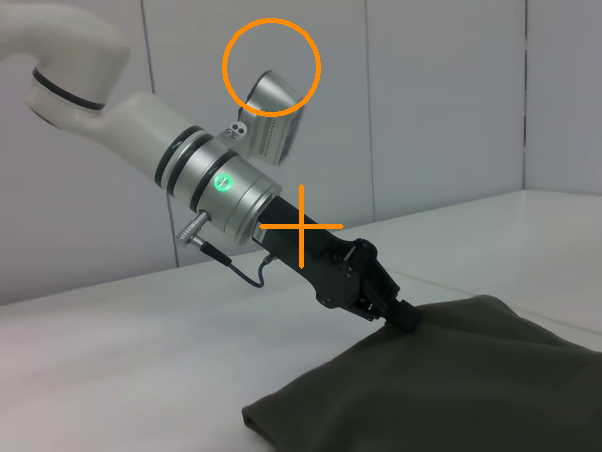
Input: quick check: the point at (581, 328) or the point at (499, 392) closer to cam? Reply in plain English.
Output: The point at (499, 392) sits closer.
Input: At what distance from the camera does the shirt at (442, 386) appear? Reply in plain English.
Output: It's roughly 42.3 centimeters from the lens.
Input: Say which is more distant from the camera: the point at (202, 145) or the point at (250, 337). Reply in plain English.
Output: The point at (250, 337) is more distant.
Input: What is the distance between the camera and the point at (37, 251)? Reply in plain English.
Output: Roughly 78.9 centimeters from the viewpoint.
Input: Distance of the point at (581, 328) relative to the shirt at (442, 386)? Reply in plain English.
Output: It's about 19.0 centimeters.
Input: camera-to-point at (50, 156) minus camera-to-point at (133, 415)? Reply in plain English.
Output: The point at (50, 156) is 33.9 centimeters farther back.
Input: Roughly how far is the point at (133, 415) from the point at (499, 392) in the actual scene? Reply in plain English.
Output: Somewhere around 27.3 centimeters.
